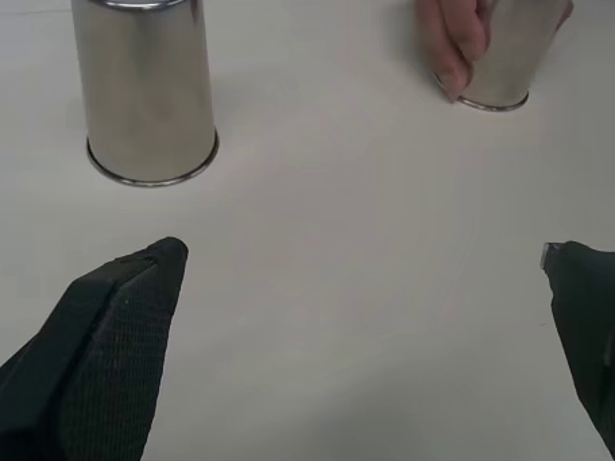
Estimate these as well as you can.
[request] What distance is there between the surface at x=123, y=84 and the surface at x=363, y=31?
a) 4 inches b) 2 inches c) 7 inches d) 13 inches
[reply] c
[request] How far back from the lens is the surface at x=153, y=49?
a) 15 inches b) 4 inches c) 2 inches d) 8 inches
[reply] d
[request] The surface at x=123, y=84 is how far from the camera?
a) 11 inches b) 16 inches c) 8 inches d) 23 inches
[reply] c
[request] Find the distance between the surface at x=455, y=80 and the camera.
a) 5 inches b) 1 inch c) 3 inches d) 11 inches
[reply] d
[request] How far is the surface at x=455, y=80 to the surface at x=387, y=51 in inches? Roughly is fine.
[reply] 2 inches
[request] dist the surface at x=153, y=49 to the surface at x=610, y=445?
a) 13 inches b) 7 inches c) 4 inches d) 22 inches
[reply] b
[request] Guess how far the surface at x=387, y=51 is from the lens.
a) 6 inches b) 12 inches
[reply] b
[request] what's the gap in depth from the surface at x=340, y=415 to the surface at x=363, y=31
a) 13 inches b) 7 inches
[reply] b
